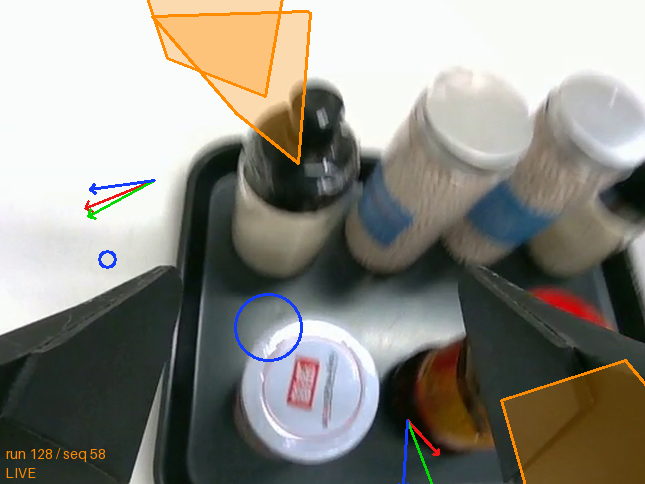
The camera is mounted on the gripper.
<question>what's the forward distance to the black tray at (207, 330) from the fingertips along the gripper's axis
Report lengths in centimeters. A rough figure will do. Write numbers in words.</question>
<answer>six centimetres</answer>
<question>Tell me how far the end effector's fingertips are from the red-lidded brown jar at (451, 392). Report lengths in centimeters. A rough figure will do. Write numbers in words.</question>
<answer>thirteen centimetres</answer>
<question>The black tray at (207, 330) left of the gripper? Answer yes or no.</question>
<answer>yes</answer>
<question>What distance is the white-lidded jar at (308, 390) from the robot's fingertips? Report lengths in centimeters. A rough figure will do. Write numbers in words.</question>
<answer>nine centimetres</answer>
